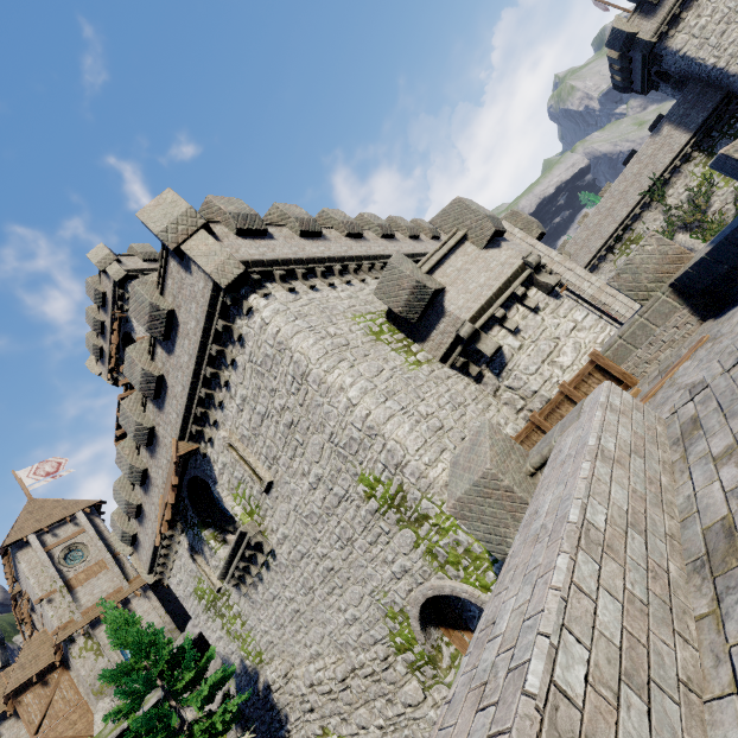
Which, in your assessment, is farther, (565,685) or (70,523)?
(70,523)

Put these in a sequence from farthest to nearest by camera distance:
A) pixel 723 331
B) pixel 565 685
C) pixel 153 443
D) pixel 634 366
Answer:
pixel 153 443 > pixel 634 366 > pixel 723 331 > pixel 565 685

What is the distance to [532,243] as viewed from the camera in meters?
16.8

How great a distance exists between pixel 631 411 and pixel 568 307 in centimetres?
790

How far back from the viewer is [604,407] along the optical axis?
5247 mm

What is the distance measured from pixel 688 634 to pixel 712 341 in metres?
6.21

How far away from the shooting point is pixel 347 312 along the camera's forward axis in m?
12.8

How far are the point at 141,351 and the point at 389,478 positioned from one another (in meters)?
11.2

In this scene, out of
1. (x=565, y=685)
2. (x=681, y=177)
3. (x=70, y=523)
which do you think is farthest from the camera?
(x=70, y=523)

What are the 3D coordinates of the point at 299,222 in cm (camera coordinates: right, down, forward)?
(-277, -585, 1514)

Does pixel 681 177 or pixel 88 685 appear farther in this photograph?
pixel 681 177

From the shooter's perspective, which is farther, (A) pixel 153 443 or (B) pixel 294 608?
(A) pixel 153 443

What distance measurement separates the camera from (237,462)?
13664 millimetres

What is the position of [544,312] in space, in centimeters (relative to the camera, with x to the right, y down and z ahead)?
(576, -187, 1248)

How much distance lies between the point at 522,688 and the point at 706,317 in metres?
9.20

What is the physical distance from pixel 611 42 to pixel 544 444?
37.4m

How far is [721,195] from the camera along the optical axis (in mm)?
29818

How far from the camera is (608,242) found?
113 ft

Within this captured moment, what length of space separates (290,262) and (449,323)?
5.79 meters

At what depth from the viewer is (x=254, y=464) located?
13.1 m

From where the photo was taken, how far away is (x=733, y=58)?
25731 mm

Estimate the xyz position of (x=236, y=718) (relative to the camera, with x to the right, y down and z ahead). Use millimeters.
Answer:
(-5552, 14641, 15919)

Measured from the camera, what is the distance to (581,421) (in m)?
5.42
